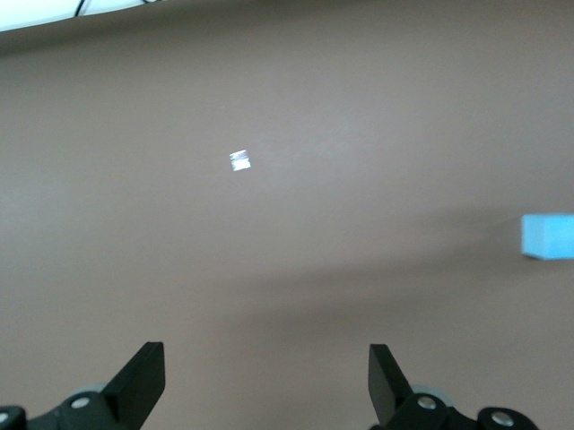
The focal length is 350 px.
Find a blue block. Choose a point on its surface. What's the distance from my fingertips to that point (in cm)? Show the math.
Where the fingertips would meet: pixel (267, 350), depth ≈ 16.4 cm
Blue block: pixel (547, 232), depth ≈ 50.5 cm
Ahead = object depth - fingertip depth = 50.5 - 16.4 = 34.1 cm
Right of the fingertips ≈ 38.8 cm
Down from the fingertips ≈ -4.2 cm
Total distance = √(ahead² + right² + down²) = √(34.1² + 38.8² + (-4.2)²) = 51.8 cm
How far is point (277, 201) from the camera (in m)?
0.58
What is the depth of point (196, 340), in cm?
61.3
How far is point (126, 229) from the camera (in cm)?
60.4
